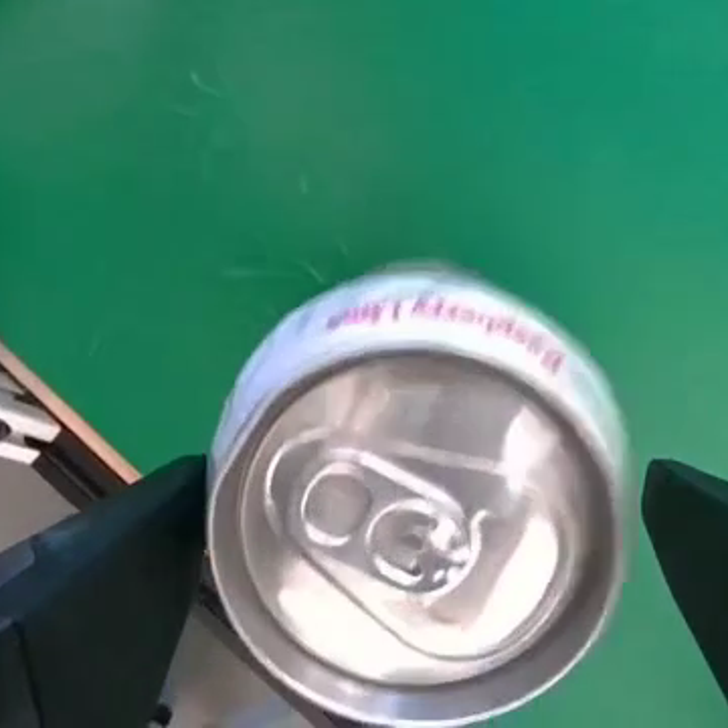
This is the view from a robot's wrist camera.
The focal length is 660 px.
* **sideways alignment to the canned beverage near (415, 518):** 4 mm left
